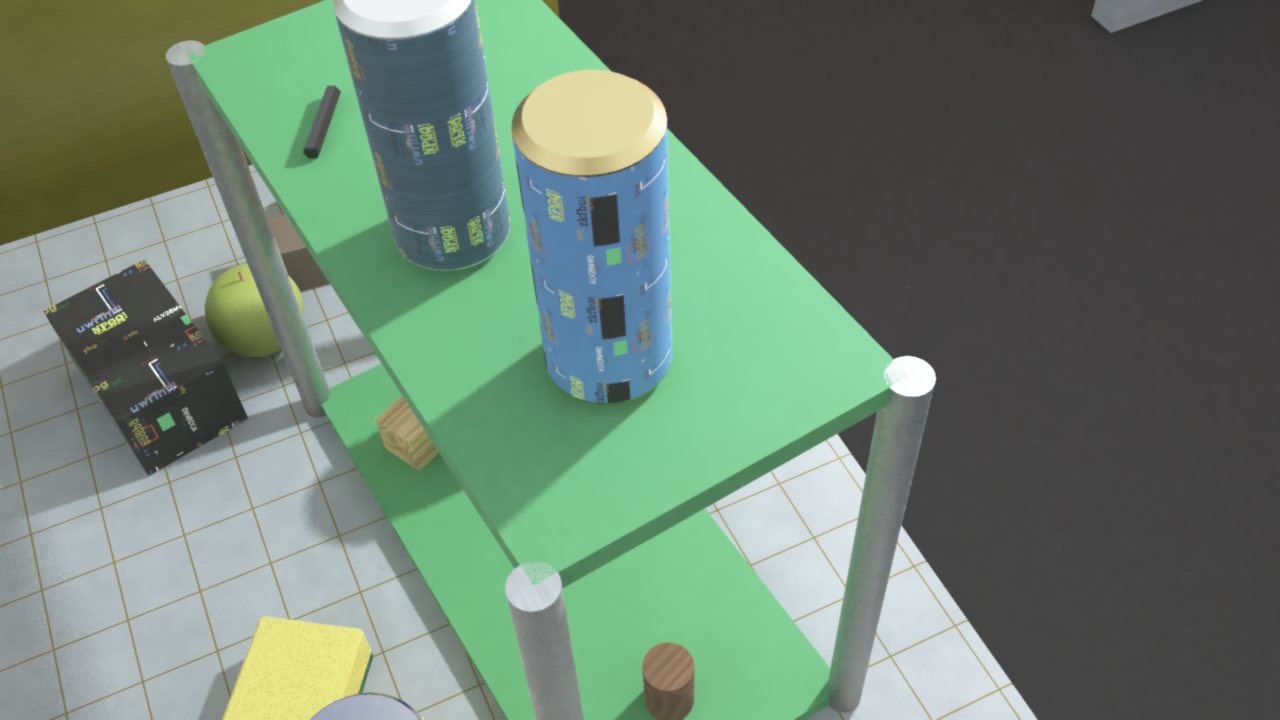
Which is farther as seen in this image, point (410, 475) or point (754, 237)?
point (410, 475)

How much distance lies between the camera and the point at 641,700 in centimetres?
76.5

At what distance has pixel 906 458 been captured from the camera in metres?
0.562

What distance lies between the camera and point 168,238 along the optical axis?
1.037m

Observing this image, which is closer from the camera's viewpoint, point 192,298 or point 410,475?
point 410,475

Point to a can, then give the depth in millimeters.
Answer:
[598, 231], 446 millimeters

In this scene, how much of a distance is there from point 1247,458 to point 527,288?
5.053 feet

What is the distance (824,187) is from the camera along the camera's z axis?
85.66 inches

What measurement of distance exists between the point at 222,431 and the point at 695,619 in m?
0.364

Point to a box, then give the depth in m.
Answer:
(147,366), 0.870 m

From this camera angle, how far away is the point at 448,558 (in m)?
0.829

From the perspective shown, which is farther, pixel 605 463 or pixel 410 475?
pixel 410 475

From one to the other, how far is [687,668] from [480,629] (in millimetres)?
142

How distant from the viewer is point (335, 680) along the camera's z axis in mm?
757

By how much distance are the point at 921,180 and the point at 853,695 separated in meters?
1.550

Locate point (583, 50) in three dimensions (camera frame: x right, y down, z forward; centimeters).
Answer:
(-2.9, -16.1, 67.3)

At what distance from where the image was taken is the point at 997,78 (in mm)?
2335

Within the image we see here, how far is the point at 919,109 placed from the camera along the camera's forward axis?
2.290m

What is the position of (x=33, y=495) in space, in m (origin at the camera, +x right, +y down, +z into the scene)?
(-0.415, 0.093, 0.886)
